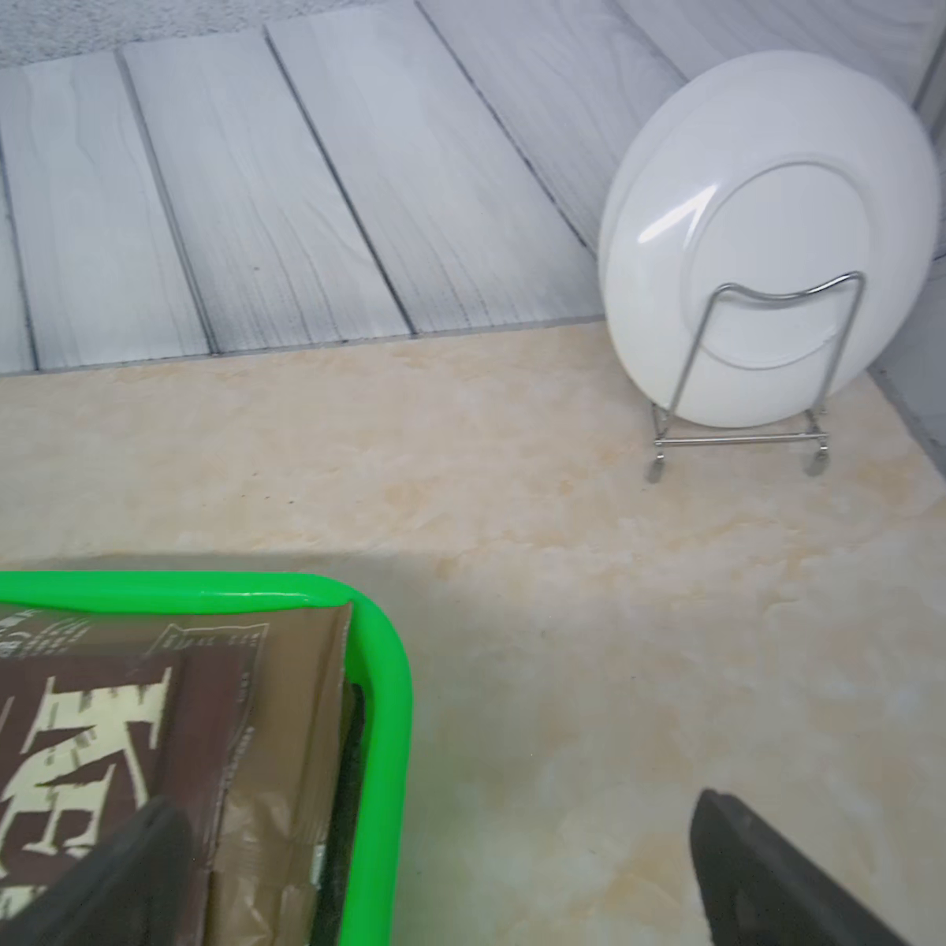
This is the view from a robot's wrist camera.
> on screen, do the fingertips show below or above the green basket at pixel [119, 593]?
In the frame, the fingertips are below the green basket at pixel [119, 593].
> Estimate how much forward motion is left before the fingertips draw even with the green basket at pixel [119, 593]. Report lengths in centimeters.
16.7 cm in the pointing direction.
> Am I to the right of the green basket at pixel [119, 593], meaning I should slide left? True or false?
true
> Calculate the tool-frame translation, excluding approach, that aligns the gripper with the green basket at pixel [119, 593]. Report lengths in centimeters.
It's 17.3 cm left and 7.6 cm down.
